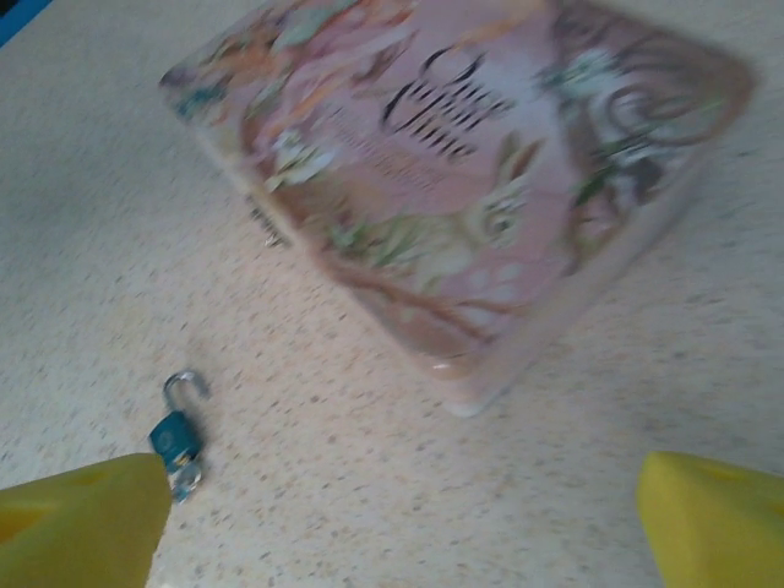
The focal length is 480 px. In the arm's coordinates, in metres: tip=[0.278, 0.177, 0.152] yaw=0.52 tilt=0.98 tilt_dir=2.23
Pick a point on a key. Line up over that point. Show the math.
Key: at (185, 474)
Going straight down, the gripper lands at: (465, 526)
Error right in the picture ≈ -0.144 m
Error up in the picture ≈ 0.027 m
Picture right, in the arm's axes = (cos(yaw), sin(yaw)) = (cos(0.52), sin(0.52)) = (0.868, 0.497)
Picture up, in the arm's axes = (-sin(yaw), cos(yaw)) = (-0.497, 0.868)
Move = error right × picture right + error up × picture up = -0.144 × (0.868, 0.497) + 0.027 × (-0.497, 0.868) = (-0.138, -0.048) m
Target = tip + move = (0.278, 0.177) + (-0.138, -0.048) = (0.140, 0.129) m
Distance to move = √((-0.138)² + (-0.048)²) = 0.146 m
Lined up before moving (within 0.02 m)? 0.146 ≥ 0.02, so no
